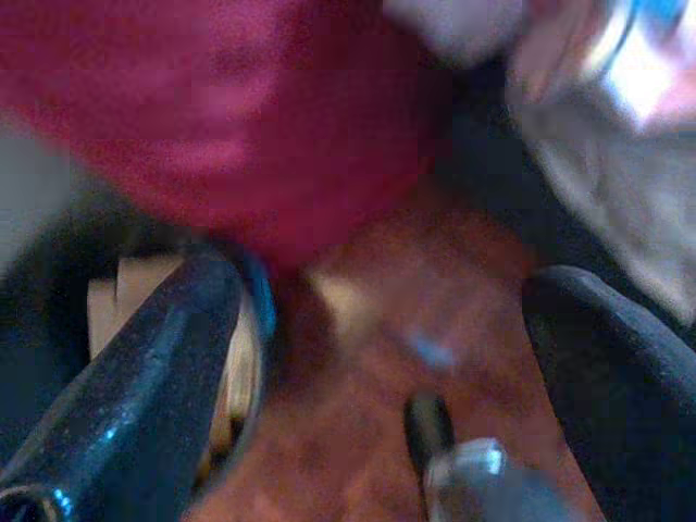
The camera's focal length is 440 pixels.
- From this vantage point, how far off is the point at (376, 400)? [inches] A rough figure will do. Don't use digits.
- twenty-five inches
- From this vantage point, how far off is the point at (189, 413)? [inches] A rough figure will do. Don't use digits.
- three inches
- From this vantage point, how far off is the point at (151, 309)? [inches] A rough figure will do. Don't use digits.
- three inches
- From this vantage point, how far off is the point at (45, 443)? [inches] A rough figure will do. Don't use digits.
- two inches
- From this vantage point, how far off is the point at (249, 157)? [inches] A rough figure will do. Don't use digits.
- fourteen inches
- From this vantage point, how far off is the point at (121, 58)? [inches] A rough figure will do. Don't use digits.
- nine inches
